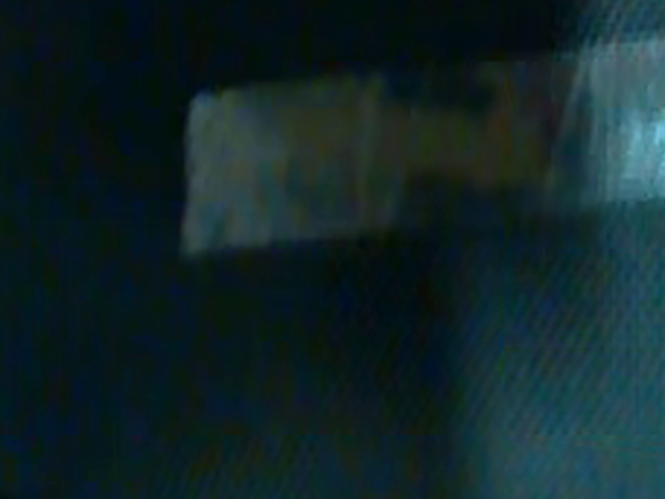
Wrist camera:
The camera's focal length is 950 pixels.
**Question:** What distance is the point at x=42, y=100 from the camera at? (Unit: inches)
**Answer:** About 3.6 inches.

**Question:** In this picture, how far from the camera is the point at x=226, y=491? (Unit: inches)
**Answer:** About 3.4 inches.

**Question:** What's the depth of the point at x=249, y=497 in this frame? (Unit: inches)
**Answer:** About 3.4 inches.

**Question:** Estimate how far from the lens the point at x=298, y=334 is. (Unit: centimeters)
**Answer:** About 8.4 centimeters.

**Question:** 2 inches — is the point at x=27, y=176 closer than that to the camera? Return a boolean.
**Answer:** False

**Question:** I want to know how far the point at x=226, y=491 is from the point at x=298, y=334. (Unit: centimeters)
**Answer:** About 1.6 centimeters.

